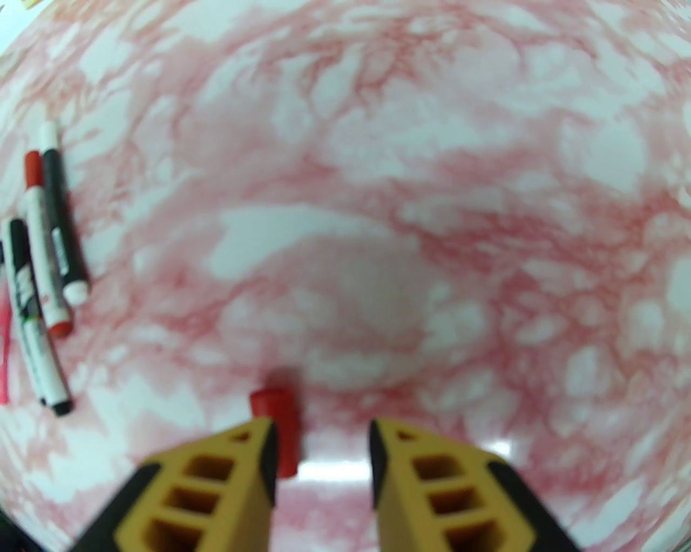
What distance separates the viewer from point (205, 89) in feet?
0.54

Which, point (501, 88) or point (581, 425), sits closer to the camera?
point (581, 425)

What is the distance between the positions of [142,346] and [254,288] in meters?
0.07

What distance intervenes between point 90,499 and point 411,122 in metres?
0.30

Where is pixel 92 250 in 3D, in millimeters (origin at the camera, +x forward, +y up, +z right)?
(171, 5, -131)

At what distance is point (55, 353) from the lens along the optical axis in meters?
0.17

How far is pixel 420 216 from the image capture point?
0.439ft

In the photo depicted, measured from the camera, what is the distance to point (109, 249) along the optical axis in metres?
0.17

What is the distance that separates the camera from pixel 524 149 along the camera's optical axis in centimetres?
12.6

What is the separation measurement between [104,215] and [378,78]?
158mm

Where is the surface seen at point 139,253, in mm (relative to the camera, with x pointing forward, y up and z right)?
(162, 3, -92)

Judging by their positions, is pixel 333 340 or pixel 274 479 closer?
pixel 274 479

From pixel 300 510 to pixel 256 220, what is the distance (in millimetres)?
132

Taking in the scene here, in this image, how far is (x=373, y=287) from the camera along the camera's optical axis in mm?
135

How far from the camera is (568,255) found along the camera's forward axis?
0.12 meters

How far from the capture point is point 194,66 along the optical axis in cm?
16.8

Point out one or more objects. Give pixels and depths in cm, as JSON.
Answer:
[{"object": "red cap", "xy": [286, 430], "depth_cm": 12.7}, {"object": "table", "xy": [459, 214], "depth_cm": 13.0}]

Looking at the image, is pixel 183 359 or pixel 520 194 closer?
pixel 520 194
